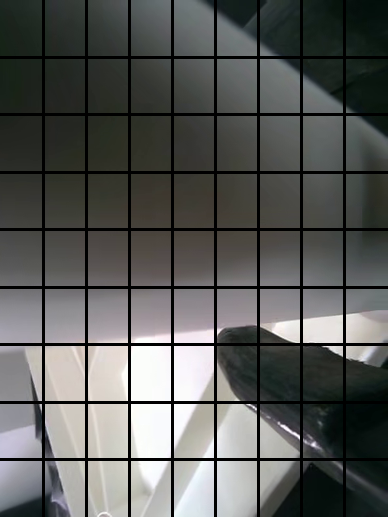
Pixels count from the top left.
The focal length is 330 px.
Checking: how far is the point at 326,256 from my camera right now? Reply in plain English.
The depth of the point at 326,256 is 6.0 cm.
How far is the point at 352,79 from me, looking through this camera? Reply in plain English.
The point at 352,79 lies at roughly 6.3 cm from the camera.
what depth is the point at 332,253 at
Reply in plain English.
The z-distance from the camera to the point at 332,253 is 6.1 cm.
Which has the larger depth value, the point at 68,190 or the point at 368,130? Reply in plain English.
Between the point at 68,190 and the point at 368,130, the greater distance from the camera belongs to the point at 368,130.
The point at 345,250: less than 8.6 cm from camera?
yep
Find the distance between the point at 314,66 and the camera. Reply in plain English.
In this image, the depth of the point at 314,66 is roughly 6.2 cm.
